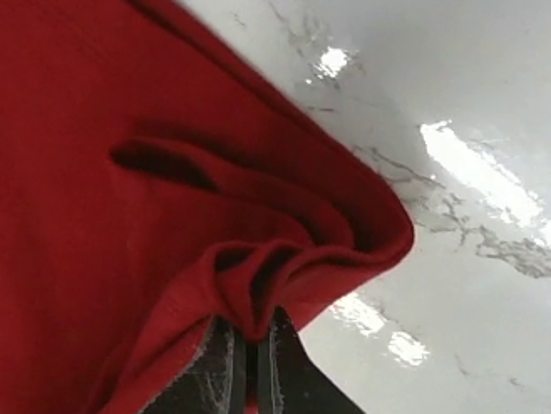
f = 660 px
Q1. closer to camera: the point at (77, 305) or the point at (426, 225)?
A1. Should be the point at (426, 225).

Q2. How far would I have to move to get from the point at (426, 225) to the point at (334, 403) in a straight line?
A2. Estimated: 10.8 cm.

Q3. Pick the nearer of the point at (334, 403) and the point at (392, 121).
A3. The point at (334, 403), by the look of it.

Q4. The point at (201, 54): more than 33 cm from the lens or not? Yes or no?
A4. no

